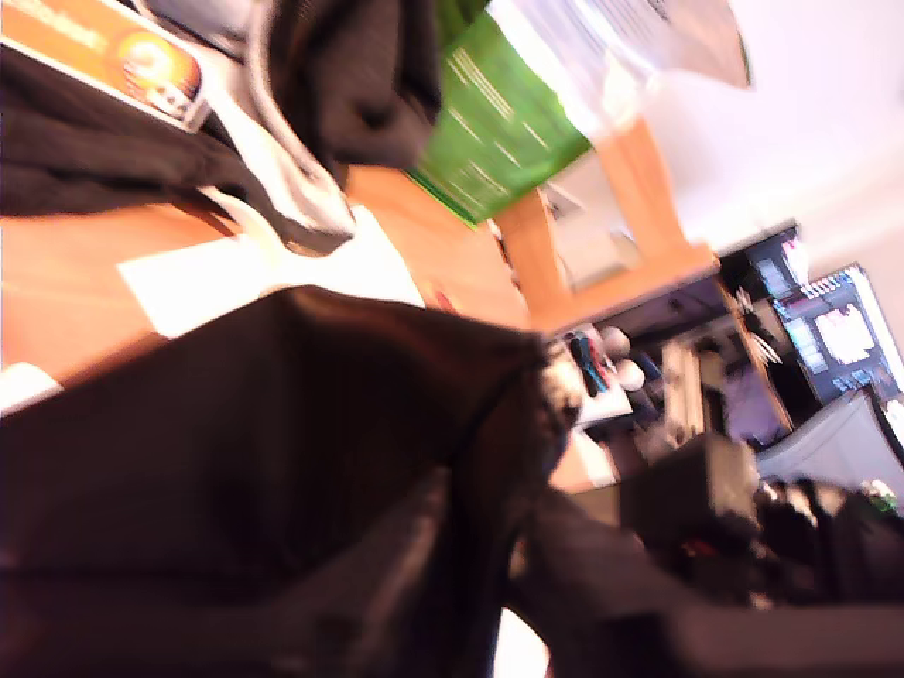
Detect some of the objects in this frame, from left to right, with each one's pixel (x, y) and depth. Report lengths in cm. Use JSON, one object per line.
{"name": "white paper sheet", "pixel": [23, 384], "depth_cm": 20.2}
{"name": "orange box", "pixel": [105, 45], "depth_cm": 26.8}
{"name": "white paper sheet", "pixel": [180, 291], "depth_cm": 27.2}
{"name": "dark gray cloth", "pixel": [336, 84], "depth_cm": 34.9}
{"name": "green plastic bag", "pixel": [528, 86], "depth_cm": 45.7}
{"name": "wooden chair", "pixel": [633, 164], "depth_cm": 68.0}
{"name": "computer monitor", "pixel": [841, 336], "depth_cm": 278.8}

